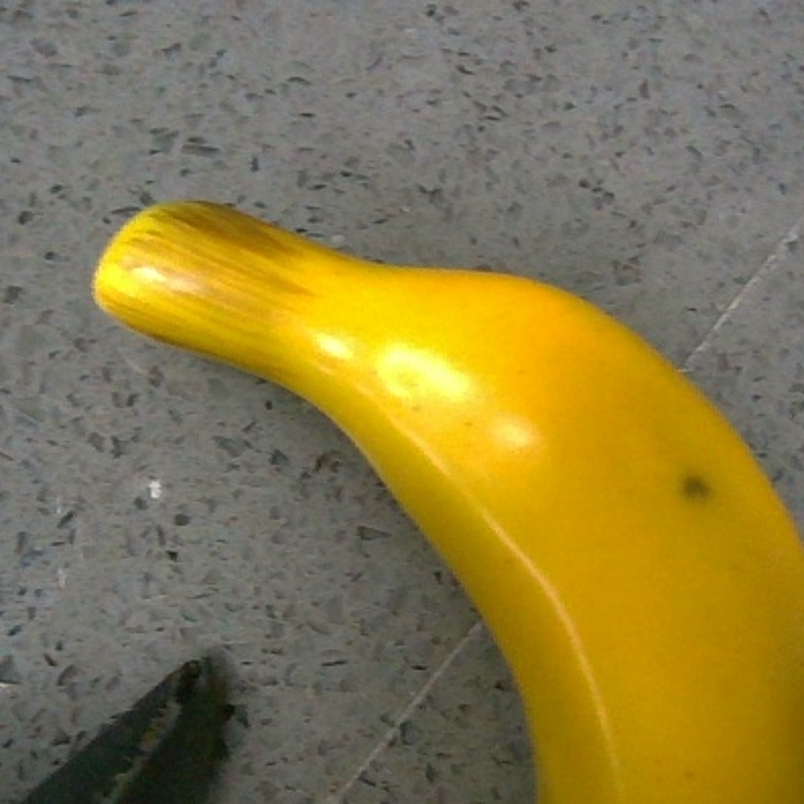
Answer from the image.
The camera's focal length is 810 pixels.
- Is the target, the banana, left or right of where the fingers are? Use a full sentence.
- The lateral correction needed for the banana is to the right.
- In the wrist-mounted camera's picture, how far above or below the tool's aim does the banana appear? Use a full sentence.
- The gripper's vertical error to the banana, expressed in its own frame, is 2.3 centimetres up.
